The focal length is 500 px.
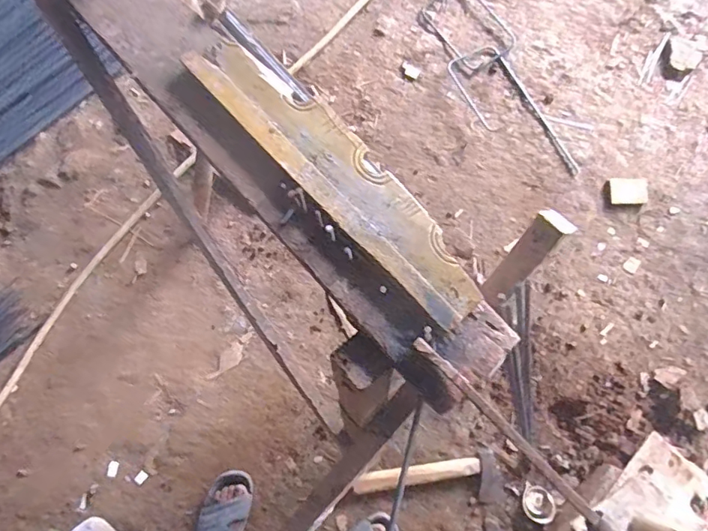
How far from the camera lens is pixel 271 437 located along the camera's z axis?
4.201ft

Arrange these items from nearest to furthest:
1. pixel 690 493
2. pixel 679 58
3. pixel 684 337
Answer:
pixel 690 493 → pixel 684 337 → pixel 679 58

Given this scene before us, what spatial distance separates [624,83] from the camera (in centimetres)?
144.0

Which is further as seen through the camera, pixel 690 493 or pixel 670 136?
pixel 670 136

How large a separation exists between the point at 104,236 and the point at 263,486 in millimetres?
904

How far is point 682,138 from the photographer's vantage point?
4.657 feet

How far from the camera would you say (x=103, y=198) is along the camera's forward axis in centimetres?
151.7

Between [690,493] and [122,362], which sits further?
[122,362]

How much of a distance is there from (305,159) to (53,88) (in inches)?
62.64

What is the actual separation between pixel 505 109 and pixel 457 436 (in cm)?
89.8

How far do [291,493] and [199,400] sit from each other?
13.32 inches

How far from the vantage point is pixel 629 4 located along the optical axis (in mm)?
1497

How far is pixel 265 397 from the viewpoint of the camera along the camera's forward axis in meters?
1.31

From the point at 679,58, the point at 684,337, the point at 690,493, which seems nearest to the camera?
the point at 690,493

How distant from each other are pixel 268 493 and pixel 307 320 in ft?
1.44

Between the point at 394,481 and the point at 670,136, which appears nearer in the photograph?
the point at 394,481

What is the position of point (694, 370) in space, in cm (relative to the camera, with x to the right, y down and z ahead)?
(88.2, 27.3, 129.7)

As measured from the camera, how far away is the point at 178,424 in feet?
4.32

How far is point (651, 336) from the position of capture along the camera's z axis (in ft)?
4.31

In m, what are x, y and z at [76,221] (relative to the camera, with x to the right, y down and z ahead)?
(-0.848, -0.134, 1.525)

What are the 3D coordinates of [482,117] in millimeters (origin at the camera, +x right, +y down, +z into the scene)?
(364, -420, 1417)

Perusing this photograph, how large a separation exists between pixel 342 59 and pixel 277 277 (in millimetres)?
687

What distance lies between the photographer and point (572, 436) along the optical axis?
49.49 inches
